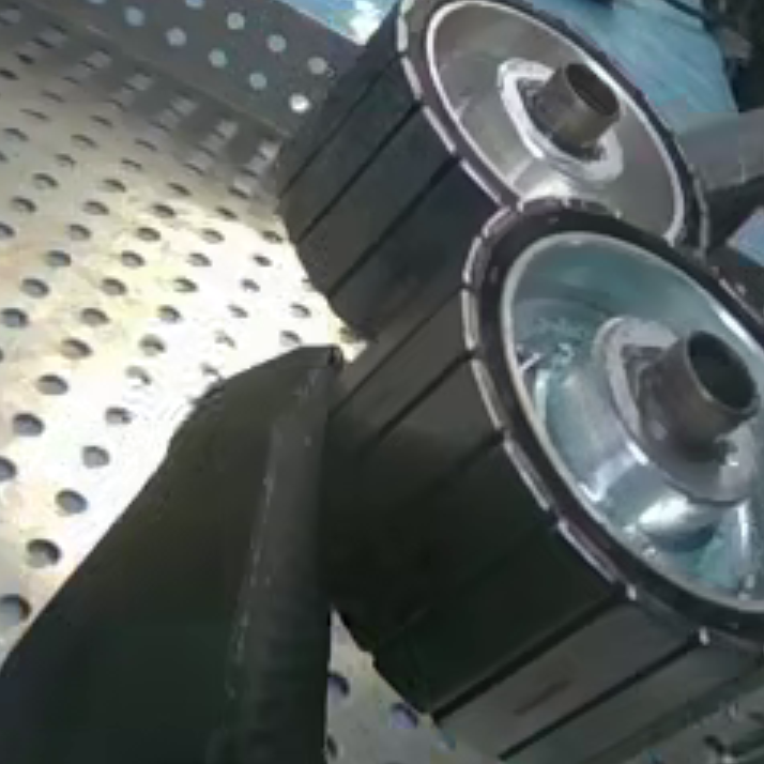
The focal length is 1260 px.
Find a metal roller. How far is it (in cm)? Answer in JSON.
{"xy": [576, 508], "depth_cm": 8.3}
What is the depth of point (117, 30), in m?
0.39
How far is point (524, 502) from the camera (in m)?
0.08
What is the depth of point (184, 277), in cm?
31.3
